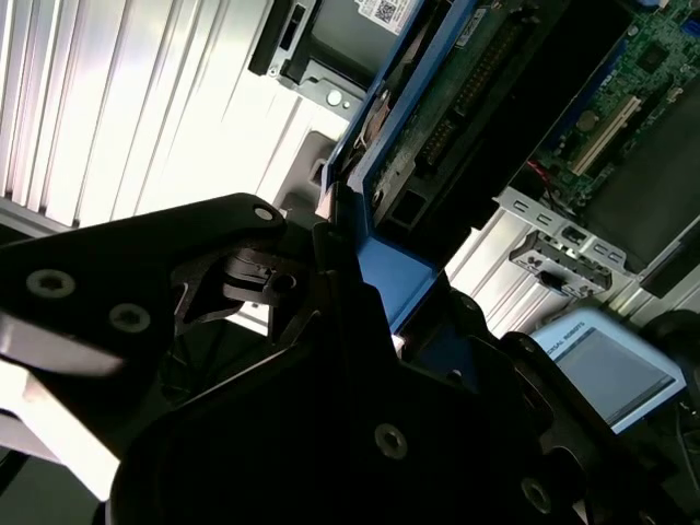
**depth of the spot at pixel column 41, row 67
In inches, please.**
17.2

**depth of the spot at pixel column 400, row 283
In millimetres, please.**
126

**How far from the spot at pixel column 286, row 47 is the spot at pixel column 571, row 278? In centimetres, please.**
30.3

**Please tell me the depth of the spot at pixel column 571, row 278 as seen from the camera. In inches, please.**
15.1

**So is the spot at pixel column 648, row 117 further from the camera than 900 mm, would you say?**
No

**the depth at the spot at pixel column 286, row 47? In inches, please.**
10.5

